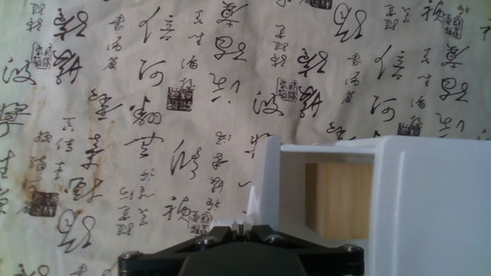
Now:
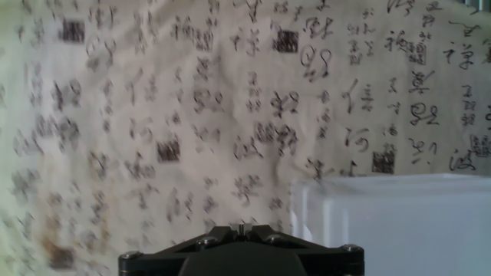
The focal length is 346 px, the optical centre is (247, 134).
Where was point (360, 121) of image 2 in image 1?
[388, 89]
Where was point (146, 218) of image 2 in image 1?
[147, 168]
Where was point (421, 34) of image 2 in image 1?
[459, 7]
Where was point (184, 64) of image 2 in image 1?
[207, 6]
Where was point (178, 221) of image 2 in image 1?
[181, 176]
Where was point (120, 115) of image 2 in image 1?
[130, 53]
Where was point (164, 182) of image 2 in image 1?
[171, 132]
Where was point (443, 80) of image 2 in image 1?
[477, 57]
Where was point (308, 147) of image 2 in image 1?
[331, 111]
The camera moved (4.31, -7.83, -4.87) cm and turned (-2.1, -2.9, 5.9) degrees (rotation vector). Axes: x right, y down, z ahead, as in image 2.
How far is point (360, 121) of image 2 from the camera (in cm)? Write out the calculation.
In image 1: (388, 89)
Lens distortion: small
Without the rotation = (388, 89) rotated by (2.1, 2.9, -5.9) degrees = (404, 59)
Parallax in y = 59 - 121 = -62 px
Pixels from centre = 59 - 134 = -75 px
Depth = (focal length * move down - pixels from centre * move ahead) / parallax = (346 * (-7.83) - (-75) * (-4.87)) / (-62) = (-2709.18 - 365.25) / (-62) = -3074.43 / (-62) = 49.6 cm
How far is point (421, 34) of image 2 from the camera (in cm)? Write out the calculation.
In image 1: (459, 7)
Lens distortion: small
Without the rotation = (459, 7) rotated by (2.1, 2.9, -5.9) degrees = (472, -35)
Parallax in y = -35 - 34 = -69 px
Pixels from centre = -35 - 134 = -169 px
Depth = (focal length * move down - pixels from centre * move ahead) / parallax = (346 * (-7.83) - (-169) * (-4.87)) / (-69) = (-2709.18 - 823.03) / (-69) = -3532.21 / (-69) = 51.2 cm
